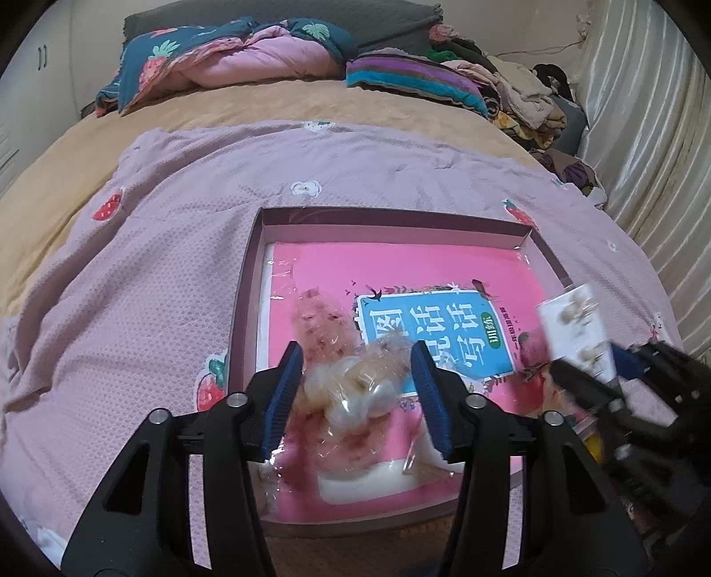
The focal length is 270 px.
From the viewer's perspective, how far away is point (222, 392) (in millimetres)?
147

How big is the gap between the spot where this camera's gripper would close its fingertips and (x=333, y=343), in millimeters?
41

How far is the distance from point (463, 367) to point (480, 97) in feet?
3.85

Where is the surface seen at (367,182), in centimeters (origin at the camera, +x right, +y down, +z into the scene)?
(1.6, -12.3, 31.8)

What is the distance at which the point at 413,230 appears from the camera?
0.832 feet

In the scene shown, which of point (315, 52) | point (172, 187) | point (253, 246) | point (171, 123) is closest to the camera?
point (253, 246)

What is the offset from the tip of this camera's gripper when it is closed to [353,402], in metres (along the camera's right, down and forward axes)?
(0.000, 0.022, -0.009)

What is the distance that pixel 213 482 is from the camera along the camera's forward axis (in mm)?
44

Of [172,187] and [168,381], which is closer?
[168,381]

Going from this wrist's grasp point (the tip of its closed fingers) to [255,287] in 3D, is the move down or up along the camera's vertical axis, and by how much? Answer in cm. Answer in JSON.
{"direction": "up", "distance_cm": 3.2}

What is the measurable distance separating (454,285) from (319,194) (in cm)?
16.7

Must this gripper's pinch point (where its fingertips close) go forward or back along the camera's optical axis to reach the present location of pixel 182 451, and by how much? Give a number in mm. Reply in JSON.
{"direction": "back", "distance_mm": 71}

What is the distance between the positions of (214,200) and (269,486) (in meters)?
0.26

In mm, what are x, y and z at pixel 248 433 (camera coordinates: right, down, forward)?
(-30, 43, 65)

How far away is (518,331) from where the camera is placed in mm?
211

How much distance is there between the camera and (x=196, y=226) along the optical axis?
0.712 ft

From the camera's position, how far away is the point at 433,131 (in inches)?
22.05

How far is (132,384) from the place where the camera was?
130mm

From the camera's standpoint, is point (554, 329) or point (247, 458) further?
point (554, 329)

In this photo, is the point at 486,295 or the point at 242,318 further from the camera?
the point at 486,295

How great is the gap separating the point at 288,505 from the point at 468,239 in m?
0.28

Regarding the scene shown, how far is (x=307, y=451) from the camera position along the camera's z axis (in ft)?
0.45

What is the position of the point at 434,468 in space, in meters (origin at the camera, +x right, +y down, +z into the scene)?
(0.049, 0.115, 0.135)

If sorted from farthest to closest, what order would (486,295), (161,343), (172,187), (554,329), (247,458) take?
1. (172,187)
2. (486,295)
3. (161,343)
4. (554,329)
5. (247,458)

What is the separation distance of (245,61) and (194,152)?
2.431 feet

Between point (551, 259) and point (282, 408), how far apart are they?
300 mm

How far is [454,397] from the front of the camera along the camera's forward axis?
0.08 metres
